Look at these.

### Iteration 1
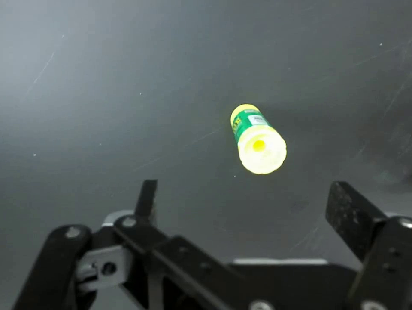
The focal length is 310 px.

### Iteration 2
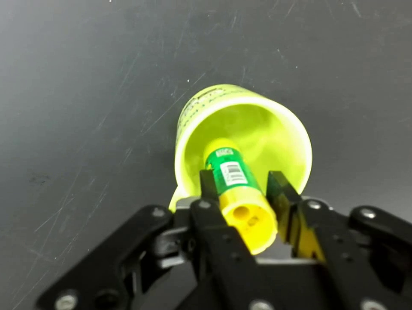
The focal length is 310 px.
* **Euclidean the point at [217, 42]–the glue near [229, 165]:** 13.6 cm
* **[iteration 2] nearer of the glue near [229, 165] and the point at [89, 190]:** the glue near [229, 165]
